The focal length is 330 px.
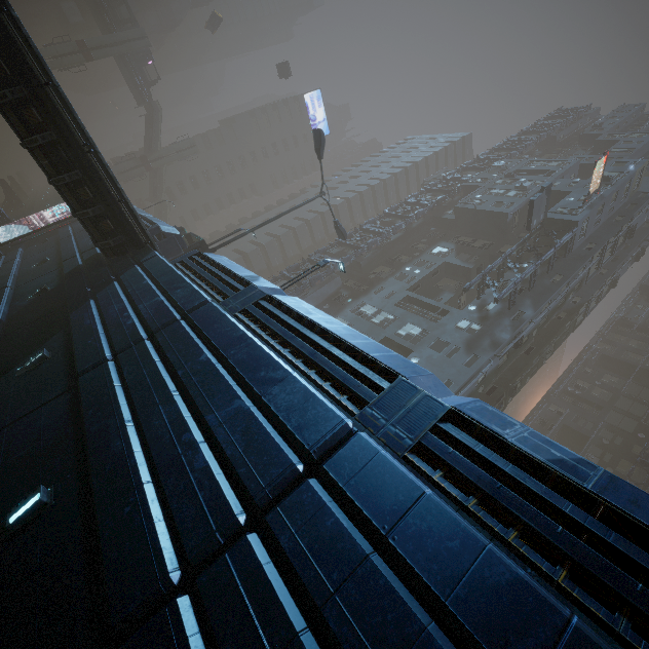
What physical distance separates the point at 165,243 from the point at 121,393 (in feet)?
47.6

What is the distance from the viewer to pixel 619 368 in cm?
4864

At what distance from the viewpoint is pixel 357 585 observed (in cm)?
335

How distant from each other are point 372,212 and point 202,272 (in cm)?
5453

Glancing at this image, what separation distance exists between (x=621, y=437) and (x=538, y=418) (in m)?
8.53

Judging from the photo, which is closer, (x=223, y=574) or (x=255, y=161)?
(x=223, y=574)

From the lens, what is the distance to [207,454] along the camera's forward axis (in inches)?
202

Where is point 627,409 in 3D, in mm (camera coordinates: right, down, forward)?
(39036, 10855, 42456)

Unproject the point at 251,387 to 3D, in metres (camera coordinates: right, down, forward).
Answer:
(-1.34, 1.15, 6.01)

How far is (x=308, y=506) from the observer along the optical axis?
4.08m

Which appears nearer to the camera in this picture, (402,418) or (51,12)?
(402,418)

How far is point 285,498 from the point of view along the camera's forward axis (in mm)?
4266

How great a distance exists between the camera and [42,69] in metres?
11.7

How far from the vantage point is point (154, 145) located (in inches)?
2071

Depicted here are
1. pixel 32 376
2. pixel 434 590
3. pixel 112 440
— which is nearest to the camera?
pixel 434 590

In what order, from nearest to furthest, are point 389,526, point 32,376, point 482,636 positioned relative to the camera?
point 482,636 < point 389,526 < point 32,376

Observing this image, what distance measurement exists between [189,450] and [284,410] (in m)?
1.62

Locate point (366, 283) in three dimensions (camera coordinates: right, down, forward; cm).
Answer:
(437, -431, 3459)

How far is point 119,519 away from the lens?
4604 mm

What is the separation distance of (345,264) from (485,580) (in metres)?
32.5

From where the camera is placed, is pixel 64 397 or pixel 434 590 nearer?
pixel 434 590

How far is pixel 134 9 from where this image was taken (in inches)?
2215

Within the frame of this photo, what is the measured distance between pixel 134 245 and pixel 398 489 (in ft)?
49.2
